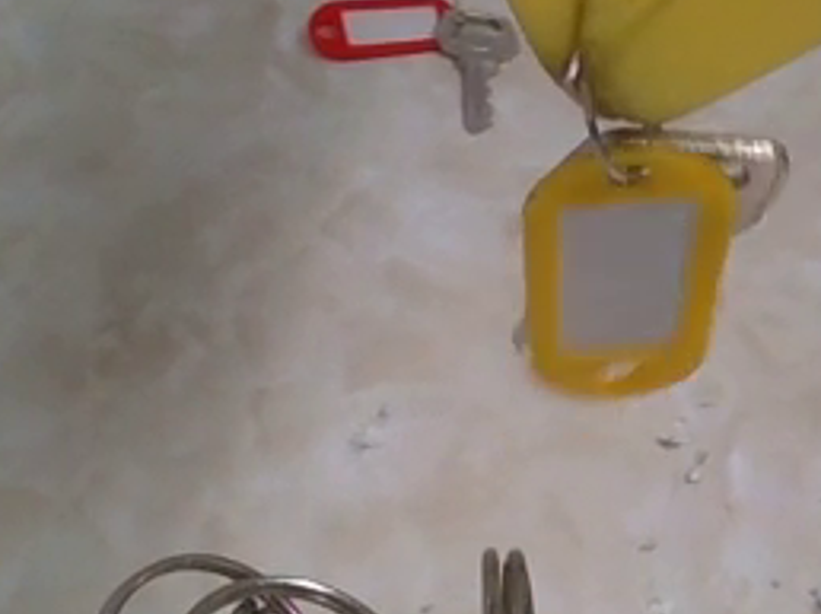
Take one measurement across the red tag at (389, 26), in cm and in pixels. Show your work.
Physical size ≈ 4.0 cm
Opposite edges: (309, 33), (436, 23)
Apparent size = √((436 − 309)² + (33 − 23)²) = 127 px
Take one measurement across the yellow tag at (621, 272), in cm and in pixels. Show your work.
Physical size ≈ 2.0 cm
Opposite edges: (526, 272), (720, 272)
Apparent size = 720 − 526 = 194 px
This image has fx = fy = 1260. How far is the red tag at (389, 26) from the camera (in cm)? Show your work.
Distance = focal length × physical size / apparent size = 1260 × 4.0 / 127 = 39.7 cm
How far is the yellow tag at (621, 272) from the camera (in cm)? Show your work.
Distance = focal length × physical size / apparent size = 1260 × 2.0 / 194 = 13.0 cm
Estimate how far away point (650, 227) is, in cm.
12.7
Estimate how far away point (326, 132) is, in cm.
36.2
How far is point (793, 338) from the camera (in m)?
0.325
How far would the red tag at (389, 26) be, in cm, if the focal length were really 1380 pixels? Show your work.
Distance = focal length × physical size / apparent size = 1380 × 4.0 / 127 = 43.5 cm
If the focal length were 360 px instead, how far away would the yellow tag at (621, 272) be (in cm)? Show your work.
Distance = focal length × physical size / apparent size = 360 × 2.0 / 194 = 3.7 cm
